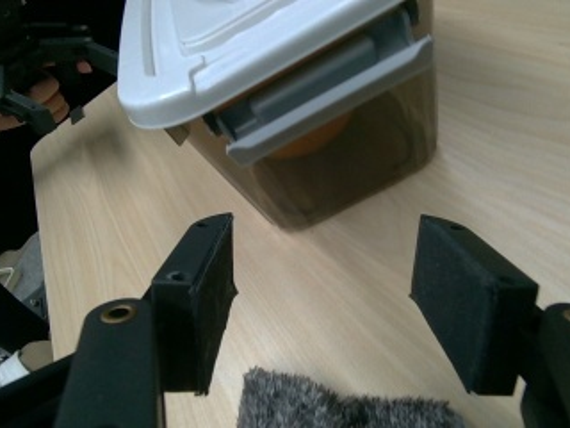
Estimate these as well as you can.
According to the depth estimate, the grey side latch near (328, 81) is 162 mm from the camera.
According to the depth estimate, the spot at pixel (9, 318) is 536 mm from the camera.
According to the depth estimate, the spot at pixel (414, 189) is 244 mm from the camera.
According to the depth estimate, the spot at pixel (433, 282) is 93 mm from the camera.
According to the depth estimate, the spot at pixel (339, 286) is 226 mm from the camera.
